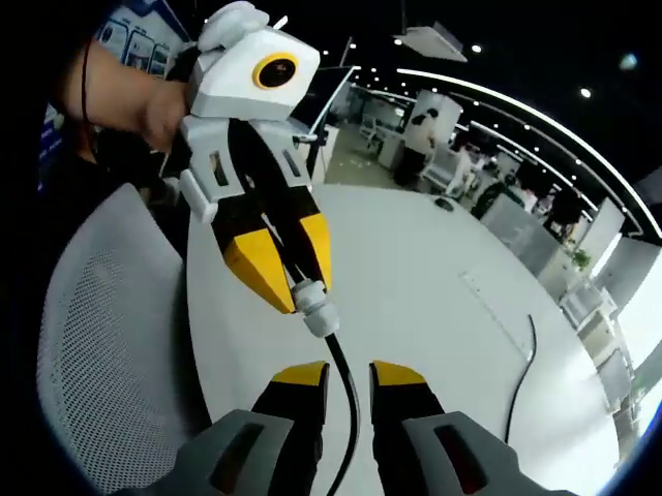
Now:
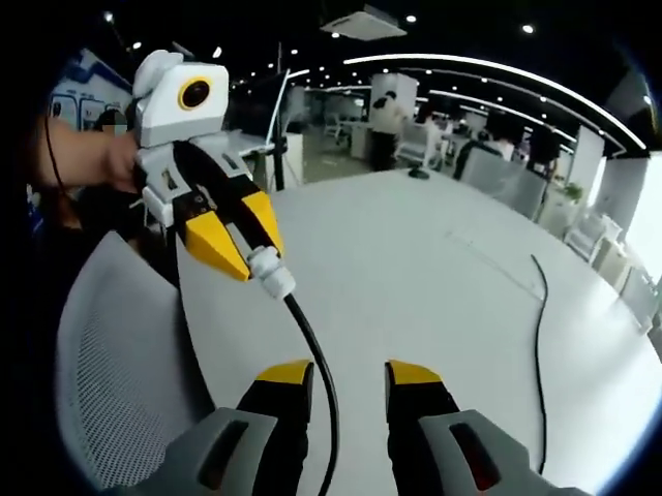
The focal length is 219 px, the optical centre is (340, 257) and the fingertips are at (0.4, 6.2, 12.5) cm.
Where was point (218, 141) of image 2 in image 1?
[282, 132]
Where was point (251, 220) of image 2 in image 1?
[306, 247]
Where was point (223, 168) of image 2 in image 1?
[284, 172]
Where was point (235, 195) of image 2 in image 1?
[292, 210]
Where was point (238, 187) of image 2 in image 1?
[296, 199]
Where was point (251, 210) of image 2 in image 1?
[308, 235]
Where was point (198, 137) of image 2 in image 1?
[260, 122]
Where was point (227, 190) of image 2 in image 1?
[282, 199]
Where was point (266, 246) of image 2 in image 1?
[314, 280]
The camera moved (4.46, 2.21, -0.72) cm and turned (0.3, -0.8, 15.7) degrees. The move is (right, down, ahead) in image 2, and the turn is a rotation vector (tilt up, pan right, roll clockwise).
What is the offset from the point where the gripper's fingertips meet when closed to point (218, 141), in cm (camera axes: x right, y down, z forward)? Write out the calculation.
Same point in image 1: (282, 132)
Lens distortion: too large to triangulate
Depth ≈ 15.2 cm
Right of the camera ≈ -10.8 cm
Down from the camera ≈ -10.3 cm
Offset = (right, down, depth) - fingertips = (-10.8, -10.3, 15.2) - (0.4, 6.2, 12.5) = (-11.2, -16.5, 2.7) cm
Would the fingertips close on that exact spot? no
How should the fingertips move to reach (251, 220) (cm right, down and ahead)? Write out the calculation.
Same point in image 1: (306, 247)
Lens distortion: too large to triangulate
Depth ≈ 13.3 cm
Right of the camera ≈ -5.8 cm
Down from the camera ≈ -2.4 cm
Offset = (right, down, depth) - fingertips = (-5.8, -2.4, 13.3) - (0.4, 6.2, 12.5) = (-6.2, -8.6, 0.8) cm
Would the fingertips close on that exact spot? no
